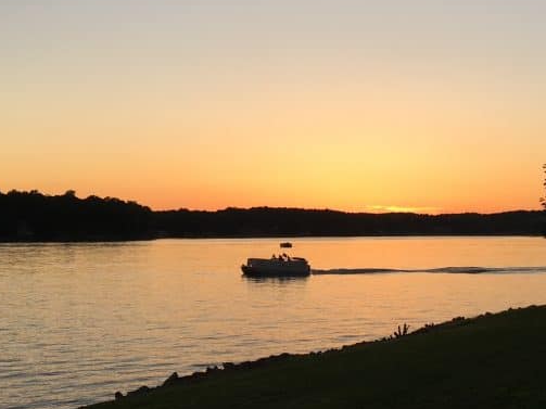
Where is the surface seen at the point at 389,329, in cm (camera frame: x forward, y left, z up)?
(6164, -926, -995)

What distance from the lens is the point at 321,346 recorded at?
5187 cm

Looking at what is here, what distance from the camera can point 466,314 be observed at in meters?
71.3

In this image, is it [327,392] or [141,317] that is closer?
[327,392]

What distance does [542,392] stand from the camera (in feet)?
63.4

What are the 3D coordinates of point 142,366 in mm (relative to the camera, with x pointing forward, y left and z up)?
(44130, 7203, -9030)

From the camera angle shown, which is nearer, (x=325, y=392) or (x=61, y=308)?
(x=325, y=392)

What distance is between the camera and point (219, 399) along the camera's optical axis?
2172 cm

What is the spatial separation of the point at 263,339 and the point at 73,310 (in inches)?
1015

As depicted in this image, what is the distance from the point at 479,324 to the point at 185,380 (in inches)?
620

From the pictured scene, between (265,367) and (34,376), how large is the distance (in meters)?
15.5

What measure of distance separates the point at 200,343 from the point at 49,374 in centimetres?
1408

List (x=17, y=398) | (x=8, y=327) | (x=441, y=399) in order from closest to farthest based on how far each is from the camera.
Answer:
1. (x=441, y=399)
2. (x=17, y=398)
3. (x=8, y=327)

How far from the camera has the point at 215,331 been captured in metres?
61.4

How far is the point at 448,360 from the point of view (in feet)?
84.3

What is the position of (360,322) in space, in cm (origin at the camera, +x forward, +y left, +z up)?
(6794, -773, -1037)

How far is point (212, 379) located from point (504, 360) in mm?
10435

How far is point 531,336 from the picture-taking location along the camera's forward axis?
3015 centimetres

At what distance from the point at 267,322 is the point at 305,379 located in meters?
44.0

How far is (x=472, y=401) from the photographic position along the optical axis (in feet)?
61.4

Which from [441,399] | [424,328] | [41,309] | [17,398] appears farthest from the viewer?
[41,309]

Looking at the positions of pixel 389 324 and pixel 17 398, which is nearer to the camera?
pixel 17 398

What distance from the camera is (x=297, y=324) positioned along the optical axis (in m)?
66.5
